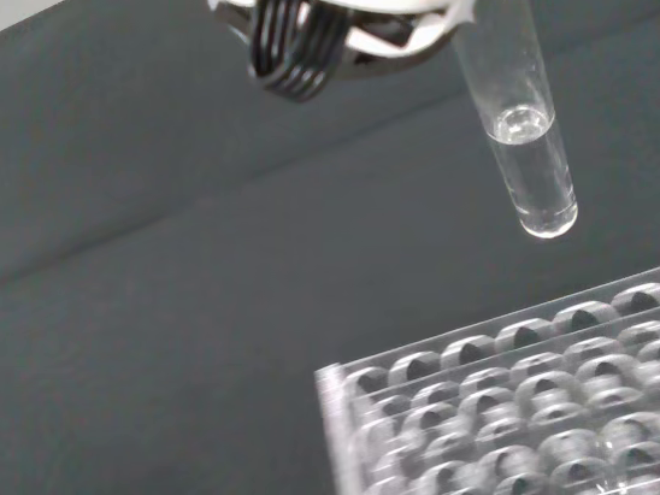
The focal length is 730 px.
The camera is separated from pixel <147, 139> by fifty-seven centimetres.
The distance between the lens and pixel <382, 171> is forty-seven centimetres.
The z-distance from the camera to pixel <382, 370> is thirty-nine centimetres.
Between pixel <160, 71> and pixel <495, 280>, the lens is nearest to pixel <495, 280>.
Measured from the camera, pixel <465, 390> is thirty-seven centimetres away.
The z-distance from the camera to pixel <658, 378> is thirty-four centimetres.
